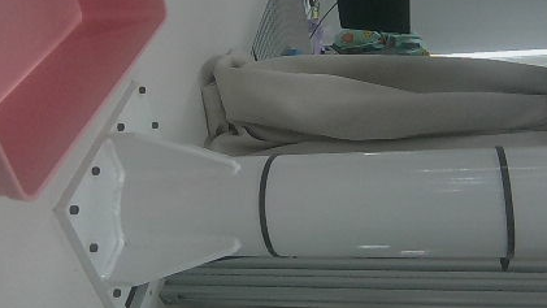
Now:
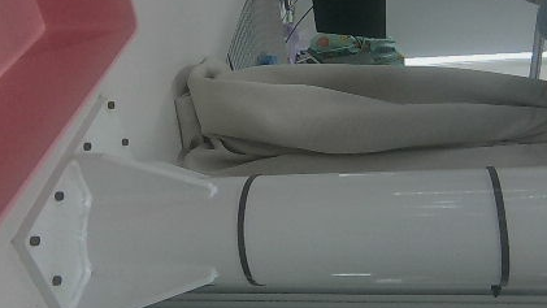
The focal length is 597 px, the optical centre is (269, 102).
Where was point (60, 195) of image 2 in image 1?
[96, 170]
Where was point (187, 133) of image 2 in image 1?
[213, 120]
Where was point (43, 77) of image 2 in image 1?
[82, 59]
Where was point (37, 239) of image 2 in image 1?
[76, 209]
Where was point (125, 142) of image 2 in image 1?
[155, 125]
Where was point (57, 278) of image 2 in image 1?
[94, 246]
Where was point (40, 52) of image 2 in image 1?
[79, 38]
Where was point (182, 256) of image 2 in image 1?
[208, 228]
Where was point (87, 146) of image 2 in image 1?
[121, 126]
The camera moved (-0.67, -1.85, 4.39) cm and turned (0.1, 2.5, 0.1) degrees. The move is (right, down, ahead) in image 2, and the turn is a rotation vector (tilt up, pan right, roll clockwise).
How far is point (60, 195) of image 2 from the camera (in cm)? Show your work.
Match in image 1: (96, 170)
Lens distortion: small
Corrected for the turn = (96, 170) rotated by (-0.1, -2.5, -0.1) degrees = (67, 172)
Shift in y = 172 - 195 = -23 px
Pixels from centre = 172 - 102 = 70 px
Depth = (focal length * move down - pixels from centre * move ahead) / shift = (597 * (-1.85) - 70 * 4.39) / (-23) = (-1104.45 - 307.3) / (-23) = -1411.75 / (-23) = 61.4 cm
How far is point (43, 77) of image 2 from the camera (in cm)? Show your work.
Match in image 1: (82, 59)
Lens distortion: small
Corrected for the turn = (82, 59) rotated by (-0.1, -2.5, -0.1) degrees = (53, 60)
Shift in y = 60 - 77 = -17 px
Pixels from centre = 60 - 102 = -42 px
Depth = (focal length * move down - pixels from centre * move ahead) / shift = (597 * (-1.85) - (-42) * 4.39) / (-17) = (-1104.45 - (-184.38)) / (-17) = -920.07 / (-17) = 54.1 cm
